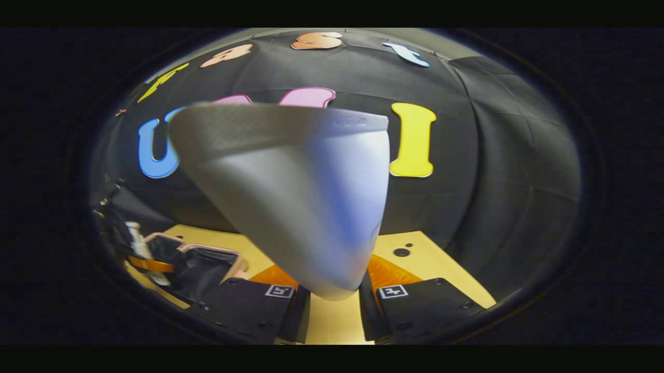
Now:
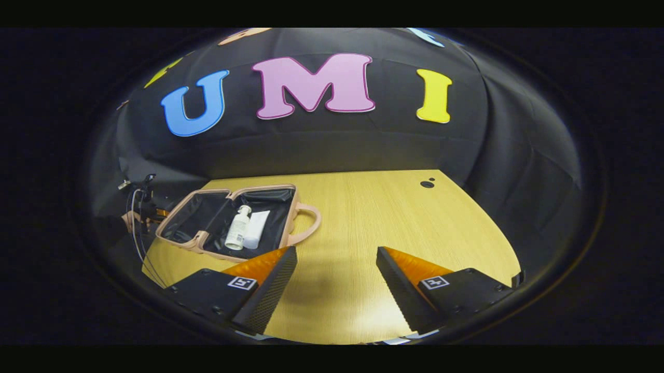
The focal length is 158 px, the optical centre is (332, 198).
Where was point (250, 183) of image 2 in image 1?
[209, 237]
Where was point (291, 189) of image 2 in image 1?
[236, 256]
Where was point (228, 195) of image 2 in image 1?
[180, 246]
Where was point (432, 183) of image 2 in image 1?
[409, 250]
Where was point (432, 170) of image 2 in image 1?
[411, 233]
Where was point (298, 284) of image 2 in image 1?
out of view
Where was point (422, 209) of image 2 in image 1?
hidden
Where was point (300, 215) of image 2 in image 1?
hidden
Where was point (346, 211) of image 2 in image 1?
hidden
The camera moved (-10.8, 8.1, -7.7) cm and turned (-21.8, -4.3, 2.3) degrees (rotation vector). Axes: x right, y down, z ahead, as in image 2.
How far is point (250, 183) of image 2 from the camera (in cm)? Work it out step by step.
Match in image 1: (209, 237)
Lens distortion: too large to triangulate
Estimated depth: about 60.5 cm
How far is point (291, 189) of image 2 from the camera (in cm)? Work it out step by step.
Match in image 1: (236, 256)
Lens distortion: too large to triangulate
Estimated depth: about 47.9 cm
